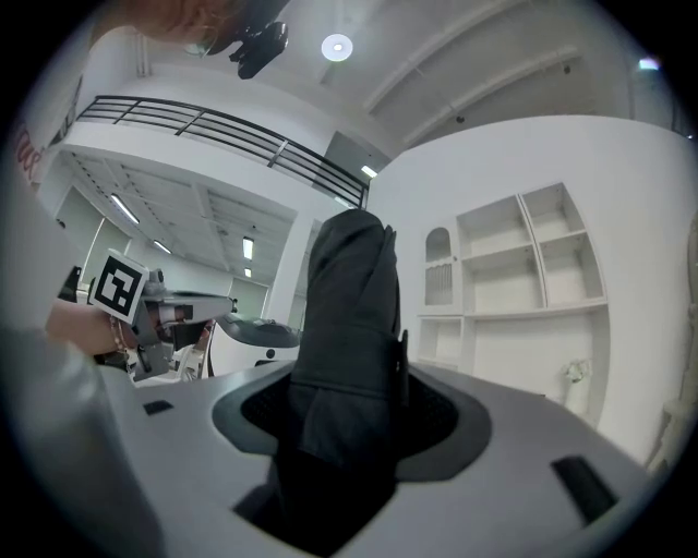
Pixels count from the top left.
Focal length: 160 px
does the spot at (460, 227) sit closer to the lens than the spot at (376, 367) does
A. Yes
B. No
B. No
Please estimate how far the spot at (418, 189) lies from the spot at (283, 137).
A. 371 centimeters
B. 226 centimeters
B. 226 centimeters
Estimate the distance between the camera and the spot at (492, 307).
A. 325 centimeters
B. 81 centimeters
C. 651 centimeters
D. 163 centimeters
B. 81 centimeters
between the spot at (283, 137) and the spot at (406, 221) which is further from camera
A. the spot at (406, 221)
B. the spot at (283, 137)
B. the spot at (283, 137)
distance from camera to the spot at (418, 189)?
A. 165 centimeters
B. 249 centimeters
A. 165 centimeters
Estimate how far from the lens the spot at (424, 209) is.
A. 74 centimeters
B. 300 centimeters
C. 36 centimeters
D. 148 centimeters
D. 148 centimeters
